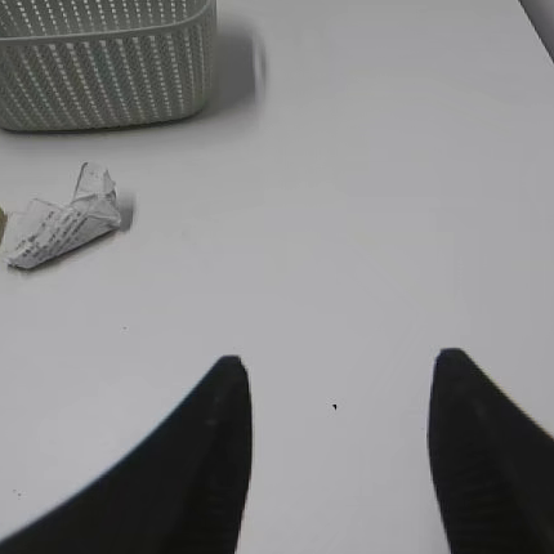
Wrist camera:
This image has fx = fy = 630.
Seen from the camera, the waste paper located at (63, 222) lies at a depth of 16.3 inches.
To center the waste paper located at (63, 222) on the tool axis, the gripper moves 7.0 inches to the left and 2.7 inches down.
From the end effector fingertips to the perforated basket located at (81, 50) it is 15.7 inches.
